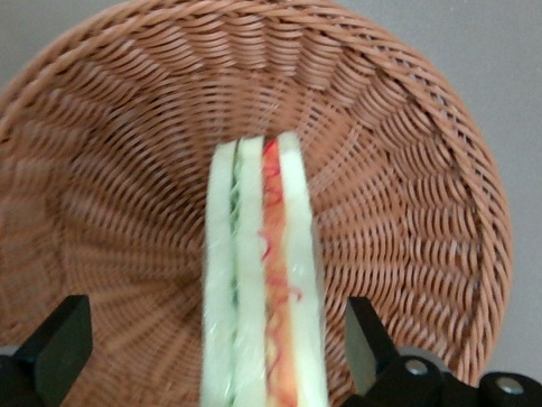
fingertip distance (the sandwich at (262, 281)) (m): 0.031
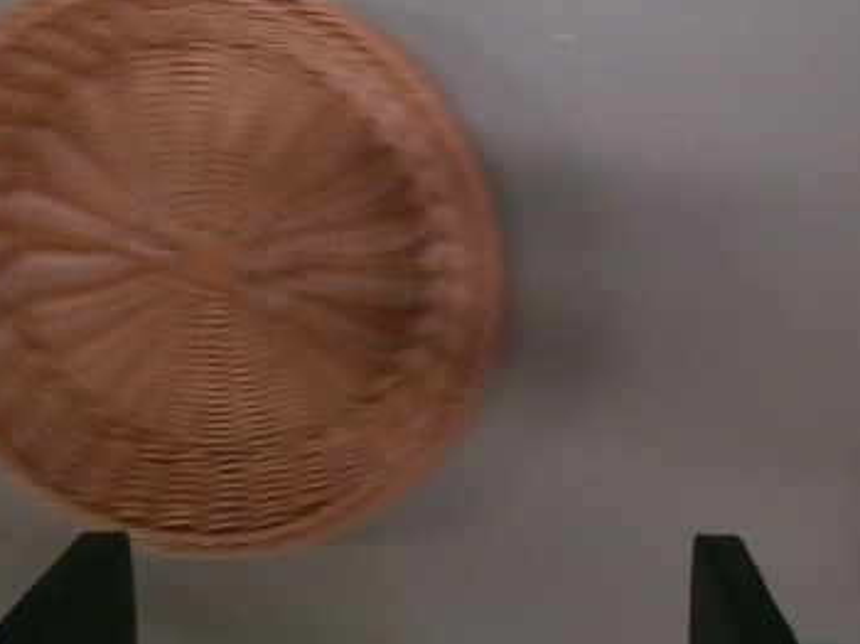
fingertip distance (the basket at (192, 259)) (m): 0.355
